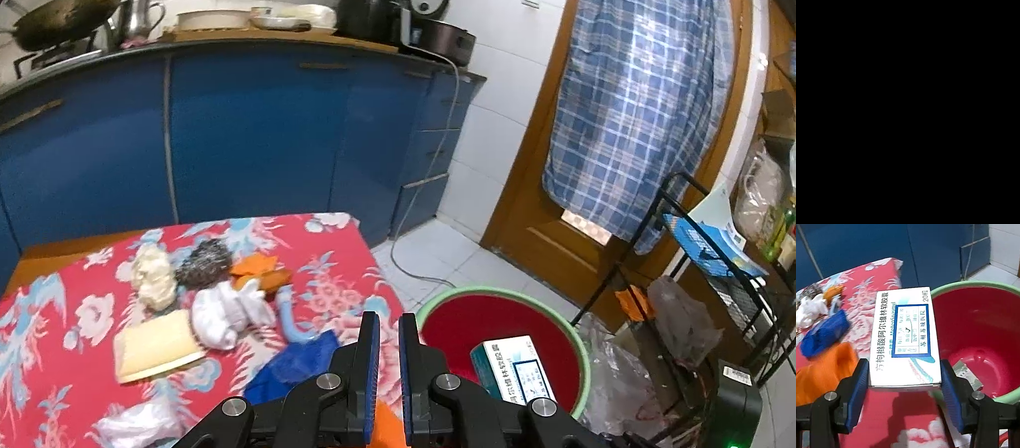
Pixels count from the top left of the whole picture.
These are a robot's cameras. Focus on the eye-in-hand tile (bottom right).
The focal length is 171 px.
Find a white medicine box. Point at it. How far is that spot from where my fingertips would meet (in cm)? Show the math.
Where the fingertips would meet: at (905, 365), depth: about 12.9 cm
White medicine box: at (905, 335), depth: about 12.5 cm
Forward = object depth - fingertip depth = 12.5 - 12.9 = -0.4 cm
Right of the fingertips: about 0.0 cm
Down from the fingertips: about -2.4 cm
Total distance = sqrt(forward^2 + right^2 + down^2) = sqrt((-0.4)^2 + 0.0^2 + (-2.4)^2) = 2.4 cm
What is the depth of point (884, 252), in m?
0.772
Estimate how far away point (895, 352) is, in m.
0.118
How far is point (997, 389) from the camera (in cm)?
37.6
